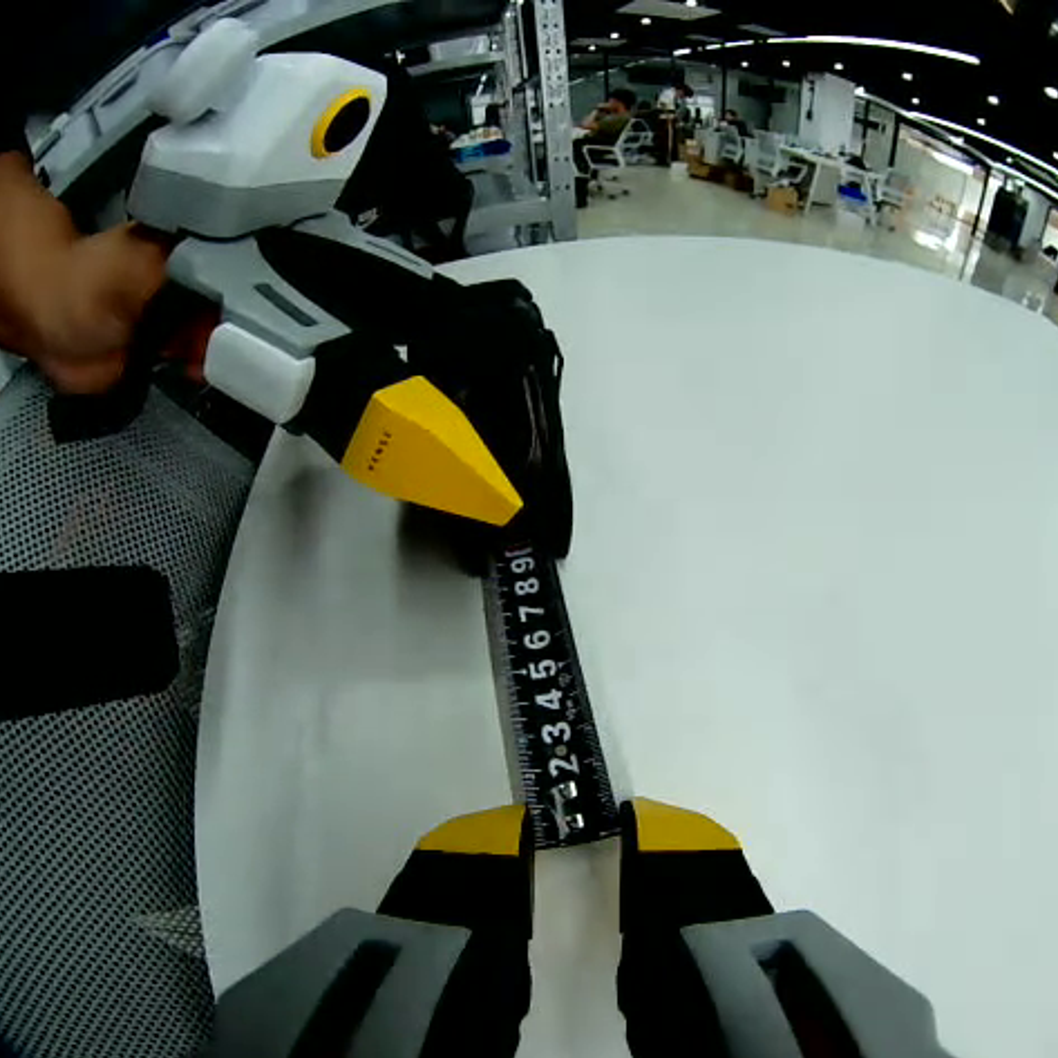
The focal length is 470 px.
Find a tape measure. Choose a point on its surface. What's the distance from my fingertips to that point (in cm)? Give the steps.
Where the fingertips would meet: at (593, 783), depth ≈ 12.5 cm
Tape measure: at (569, 799), depth ≈ 10.7 cm
Forward = object depth - fingertip depth = 10.7 - 12.5 = -1.8 cm
Right of the fingertips ≈ -0.7 cm
Down from the fingertips ≈ -0.4 cm
Total distance = √(forward² + right² + down²) = √((-1.8)² + (-0.7)² + (-0.4)²) = 2.0 cm
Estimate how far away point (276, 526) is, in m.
0.19
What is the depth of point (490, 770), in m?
0.13
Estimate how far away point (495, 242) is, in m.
0.93
